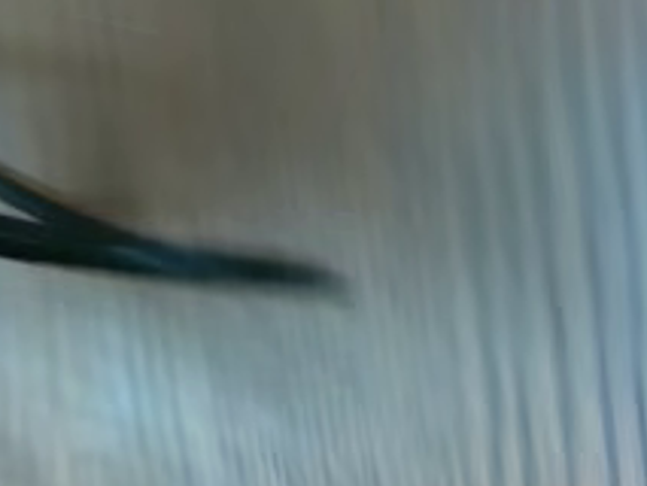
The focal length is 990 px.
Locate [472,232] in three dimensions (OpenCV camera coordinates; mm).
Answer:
(31, -3, 225)

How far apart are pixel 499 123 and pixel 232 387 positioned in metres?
0.082

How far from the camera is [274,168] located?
215mm

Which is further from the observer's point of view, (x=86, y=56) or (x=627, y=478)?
(x=627, y=478)

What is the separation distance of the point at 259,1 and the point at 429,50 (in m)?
0.038

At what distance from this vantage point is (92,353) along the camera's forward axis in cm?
21.7

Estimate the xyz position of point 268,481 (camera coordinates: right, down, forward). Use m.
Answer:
(-0.013, 0.054, 0.229)

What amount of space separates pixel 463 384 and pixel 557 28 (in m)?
0.081

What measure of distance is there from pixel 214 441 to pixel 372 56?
9.2cm

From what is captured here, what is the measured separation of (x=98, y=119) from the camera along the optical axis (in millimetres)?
207

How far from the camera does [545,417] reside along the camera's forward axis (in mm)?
236

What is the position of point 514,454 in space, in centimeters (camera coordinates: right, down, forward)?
(4.2, 4.7, 23.7)

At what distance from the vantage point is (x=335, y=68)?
0.700 ft

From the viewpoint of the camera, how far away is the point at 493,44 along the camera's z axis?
8.59 inches

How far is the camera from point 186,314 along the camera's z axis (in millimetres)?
218

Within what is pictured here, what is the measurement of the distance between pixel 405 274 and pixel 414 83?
0.138 feet

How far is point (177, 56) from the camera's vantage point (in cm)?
20.7

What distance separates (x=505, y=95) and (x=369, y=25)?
0.110ft

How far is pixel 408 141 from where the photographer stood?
219mm

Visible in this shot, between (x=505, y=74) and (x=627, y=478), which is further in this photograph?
(x=627, y=478)
